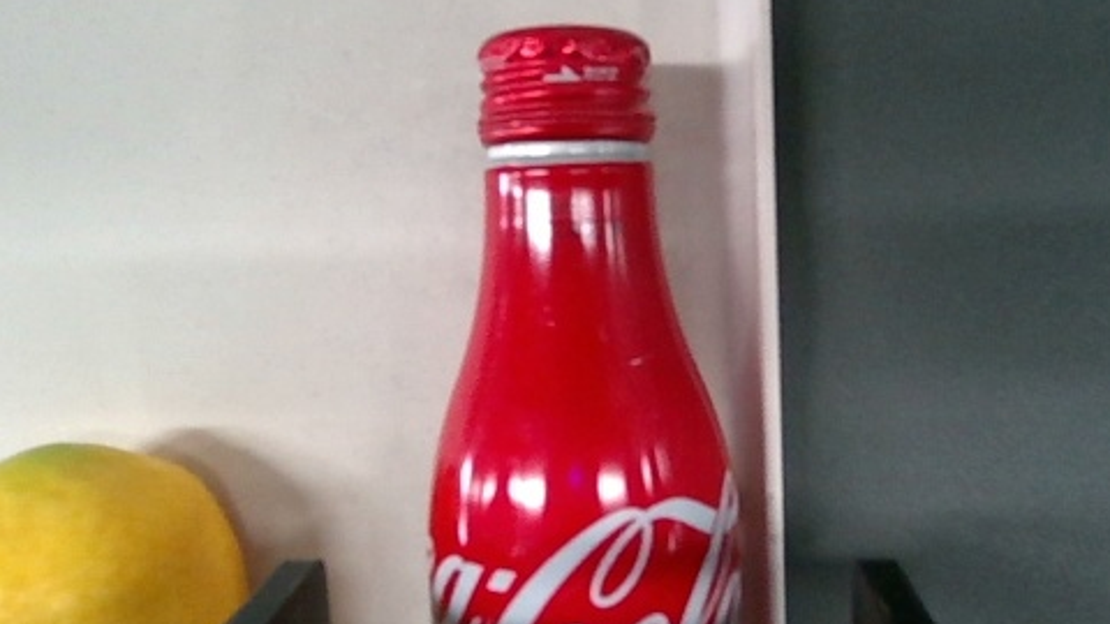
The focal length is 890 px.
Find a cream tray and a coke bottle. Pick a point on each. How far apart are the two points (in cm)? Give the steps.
Cream tray: at (234, 63), depth ≈ 17.9 cm
Coke bottle: at (581, 479), depth ≈ 12.9 cm
Offset in the image plane ≈ 10.3 cm
Depth offset = 17.9 - 12.9 = 5.0 cm
Distance = √(offset in the image plane² + depth offset²) = √(10.3² + 5.0²) = 11.4 cm
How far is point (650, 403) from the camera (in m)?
0.134
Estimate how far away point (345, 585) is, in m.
0.185
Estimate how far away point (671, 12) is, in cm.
17.2
